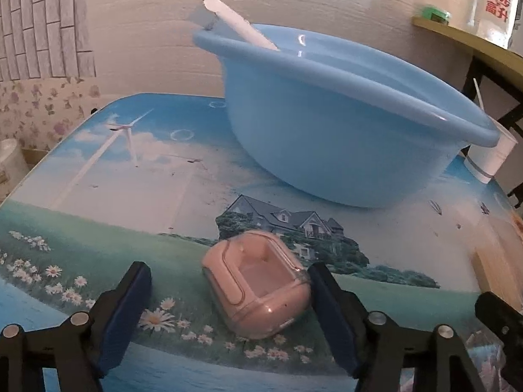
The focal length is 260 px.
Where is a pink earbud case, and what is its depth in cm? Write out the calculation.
Pixel: (258, 283)
Edge pixels: (214, 300), (303, 266)
Size in the image = sqrt((303 - 214)**2 + (300 - 266)**2) = 95 px
Actual size ~ 4.0 cm
Distance = focal length * actual size / size in the image = 260 * 4.0 / 95 = 10.9 cm
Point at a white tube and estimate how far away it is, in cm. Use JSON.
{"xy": [238, 23], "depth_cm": 13.9}
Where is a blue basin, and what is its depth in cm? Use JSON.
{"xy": [340, 114], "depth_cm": 10.7}
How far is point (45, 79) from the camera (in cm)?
72.7
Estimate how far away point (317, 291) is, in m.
0.097
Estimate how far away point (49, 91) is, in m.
0.765
